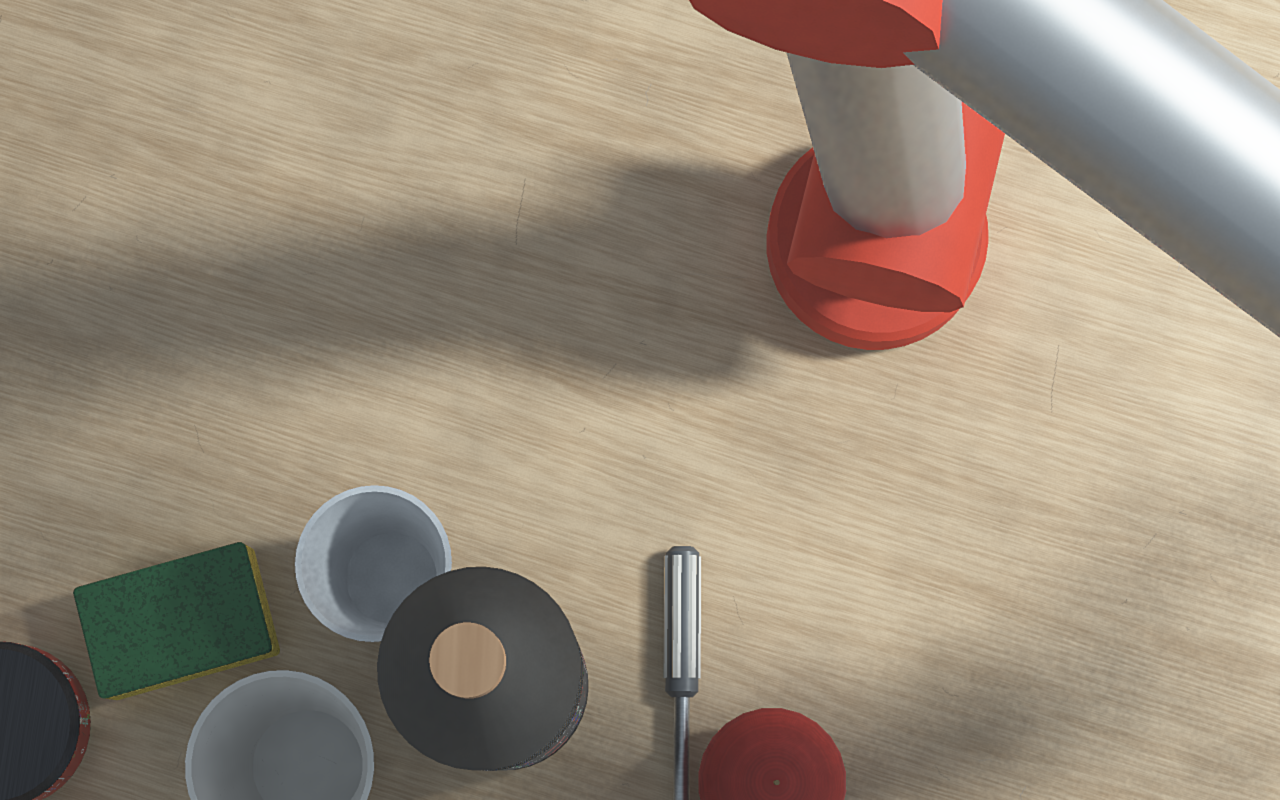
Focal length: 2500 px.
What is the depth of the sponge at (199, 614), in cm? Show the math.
Real size ≈ 9.4 cm
Endpoints: (86, 646), (265, 596)
Size in pixels = √((265 - 86)² + (646 - 596)²) = 186 px
Depth = focal length × real size / size in pixels = 2500 × 9.4 / 186 = 126.3 cm
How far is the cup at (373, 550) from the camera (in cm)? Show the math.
Real size ≈ 7.6 cm
Endpoints: (312, 612), (422, 502)
Size in pixels = √((422 - 312)² + (612 - 502)²) = 156 px
Depth = focal length × real size / size in pixels = 2500 × 7.6 / 156 = 121.8 cm
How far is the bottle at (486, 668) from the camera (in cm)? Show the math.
Real size ≈ 9.0 cm
Endpoints: (377, 668), (586, 668)
Size in pixels = 586 - 377 = 209 px
Depth = focal length × real size / size in pixels = 2500 × 9.0 / 209 = 107.7 cm
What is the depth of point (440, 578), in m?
1.083
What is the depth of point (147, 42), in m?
1.361
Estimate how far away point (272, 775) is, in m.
1.300
